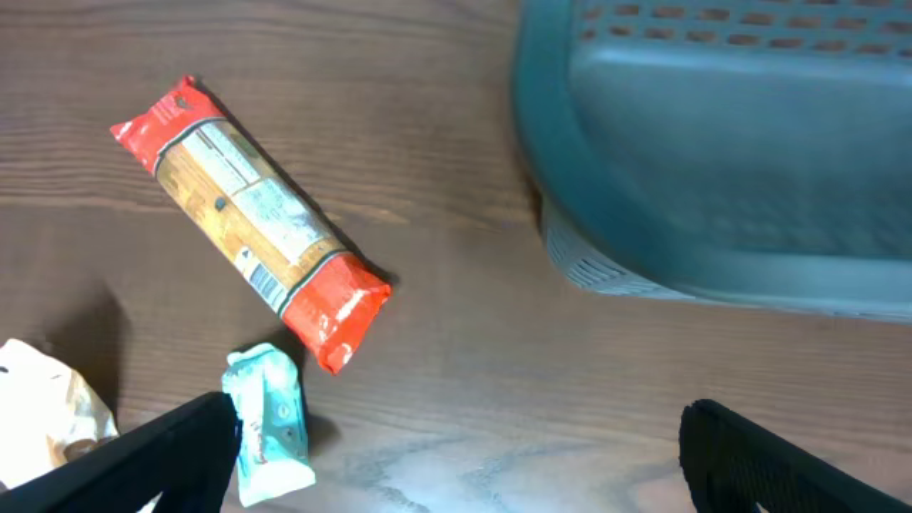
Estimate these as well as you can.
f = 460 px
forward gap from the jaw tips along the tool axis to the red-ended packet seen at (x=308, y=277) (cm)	26.0
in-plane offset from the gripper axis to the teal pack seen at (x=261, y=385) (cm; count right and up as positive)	-15.2, -17.4
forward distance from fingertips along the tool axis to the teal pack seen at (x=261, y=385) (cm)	20.5
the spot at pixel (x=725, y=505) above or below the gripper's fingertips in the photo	below
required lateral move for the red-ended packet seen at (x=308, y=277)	left
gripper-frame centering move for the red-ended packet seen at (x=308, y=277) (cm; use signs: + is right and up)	-12.2, -10.8
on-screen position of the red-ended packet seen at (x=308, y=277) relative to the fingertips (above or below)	above
